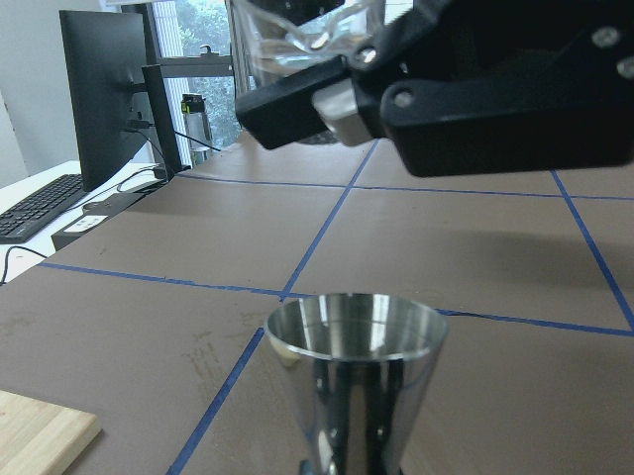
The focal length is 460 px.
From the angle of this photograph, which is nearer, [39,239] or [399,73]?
[399,73]

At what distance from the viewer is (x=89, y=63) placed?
2.763ft

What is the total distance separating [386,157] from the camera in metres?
1.10

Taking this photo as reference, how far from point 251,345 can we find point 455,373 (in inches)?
8.42

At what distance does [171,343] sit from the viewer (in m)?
0.51

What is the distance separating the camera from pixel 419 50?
0.14 metres

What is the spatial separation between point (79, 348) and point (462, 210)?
24.26 inches

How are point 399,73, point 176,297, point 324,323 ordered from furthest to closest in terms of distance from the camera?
point 176,297 > point 324,323 > point 399,73

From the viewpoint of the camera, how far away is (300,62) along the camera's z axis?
0.19 meters

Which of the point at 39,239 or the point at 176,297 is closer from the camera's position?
the point at 176,297

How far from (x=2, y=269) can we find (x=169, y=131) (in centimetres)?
46.4

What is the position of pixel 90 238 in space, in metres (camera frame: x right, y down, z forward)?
(-0.382, -0.002, 0.774)

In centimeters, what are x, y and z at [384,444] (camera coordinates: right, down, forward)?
(2.8, 8.4, 18.9)

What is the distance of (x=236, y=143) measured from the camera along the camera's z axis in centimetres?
129.1

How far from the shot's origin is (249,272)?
2.122 ft

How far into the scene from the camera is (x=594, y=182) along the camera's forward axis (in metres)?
0.88

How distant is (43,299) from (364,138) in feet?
1.97

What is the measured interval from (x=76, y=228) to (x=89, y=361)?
0.49 meters

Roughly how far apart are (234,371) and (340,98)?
372mm

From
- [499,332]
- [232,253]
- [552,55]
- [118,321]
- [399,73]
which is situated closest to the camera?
[552,55]

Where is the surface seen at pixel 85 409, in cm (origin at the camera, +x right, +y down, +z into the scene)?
(-21.8, 15.9, 43.2)

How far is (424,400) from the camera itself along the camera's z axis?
1.380 feet

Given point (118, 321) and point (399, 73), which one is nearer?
point (399, 73)
